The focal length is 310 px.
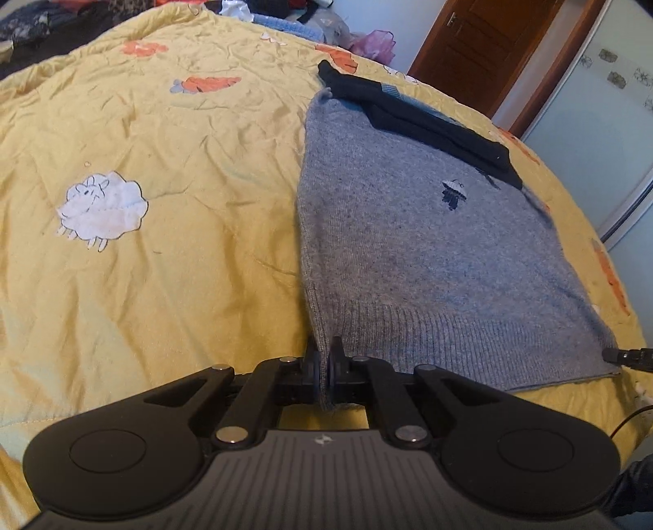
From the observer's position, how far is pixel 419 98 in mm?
588

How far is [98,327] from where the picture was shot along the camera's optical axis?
0.128m

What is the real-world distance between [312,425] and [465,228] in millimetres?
250

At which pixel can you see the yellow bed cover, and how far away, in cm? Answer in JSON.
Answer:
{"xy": [163, 265], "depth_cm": 16.3}

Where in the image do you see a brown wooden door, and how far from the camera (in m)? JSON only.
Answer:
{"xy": [482, 44], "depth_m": 1.727}

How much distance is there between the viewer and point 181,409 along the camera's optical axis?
0.214ft

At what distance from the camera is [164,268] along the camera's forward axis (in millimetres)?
163

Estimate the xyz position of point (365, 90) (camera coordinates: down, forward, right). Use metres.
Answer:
(-0.264, 0.388, 0.064)

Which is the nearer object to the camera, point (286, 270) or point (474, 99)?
point (286, 270)

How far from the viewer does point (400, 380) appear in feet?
0.304

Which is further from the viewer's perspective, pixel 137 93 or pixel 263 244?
pixel 137 93

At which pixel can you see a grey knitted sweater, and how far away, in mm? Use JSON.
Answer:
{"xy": [429, 244], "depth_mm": 249}

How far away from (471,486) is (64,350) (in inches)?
6.84

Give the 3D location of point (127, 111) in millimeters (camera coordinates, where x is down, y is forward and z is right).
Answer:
(-163, 232, -196)

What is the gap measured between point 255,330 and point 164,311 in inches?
2.02

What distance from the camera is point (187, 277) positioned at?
6.47 inches

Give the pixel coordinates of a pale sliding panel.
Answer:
(612,122)

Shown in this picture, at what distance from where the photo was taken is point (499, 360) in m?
0.189

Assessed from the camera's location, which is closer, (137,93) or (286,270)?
(286,270)

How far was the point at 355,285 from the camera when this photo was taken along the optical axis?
0.191 m

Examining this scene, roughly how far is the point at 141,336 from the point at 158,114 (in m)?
0.228
